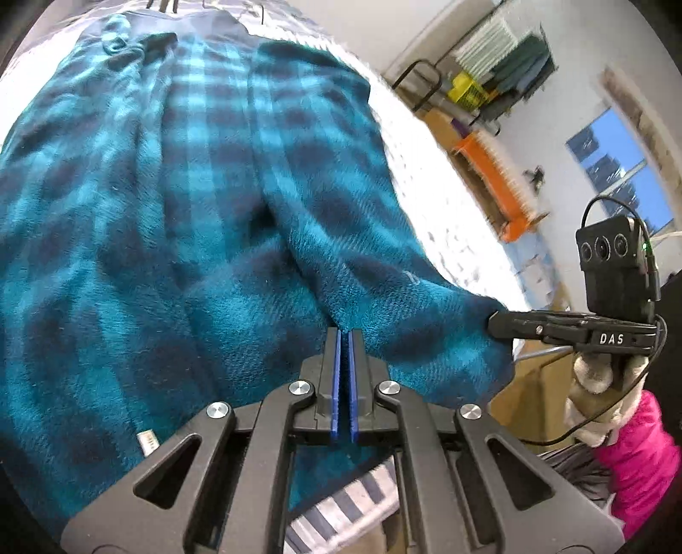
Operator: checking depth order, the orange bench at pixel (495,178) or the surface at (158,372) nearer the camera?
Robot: The surface at (158,372)
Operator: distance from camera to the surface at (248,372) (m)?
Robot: 0.114 m
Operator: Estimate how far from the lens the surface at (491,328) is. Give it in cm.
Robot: 16.2 cm
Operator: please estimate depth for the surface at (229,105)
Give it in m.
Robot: 0.208 m
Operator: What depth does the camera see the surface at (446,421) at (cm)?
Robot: 6.6 cm
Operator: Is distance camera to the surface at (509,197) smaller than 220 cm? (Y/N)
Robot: Y
